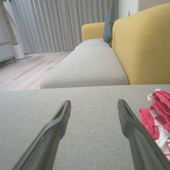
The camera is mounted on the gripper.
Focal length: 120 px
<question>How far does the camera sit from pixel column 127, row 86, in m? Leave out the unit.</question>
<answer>0.49</answer>
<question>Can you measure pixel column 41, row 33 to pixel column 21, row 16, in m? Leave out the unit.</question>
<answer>0.73</answer>
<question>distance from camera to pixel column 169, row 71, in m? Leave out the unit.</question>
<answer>0.54</answer>
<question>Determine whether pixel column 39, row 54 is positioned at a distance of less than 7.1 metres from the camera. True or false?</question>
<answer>True</answer>
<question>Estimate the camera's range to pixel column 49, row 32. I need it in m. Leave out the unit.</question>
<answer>3.76</answer>
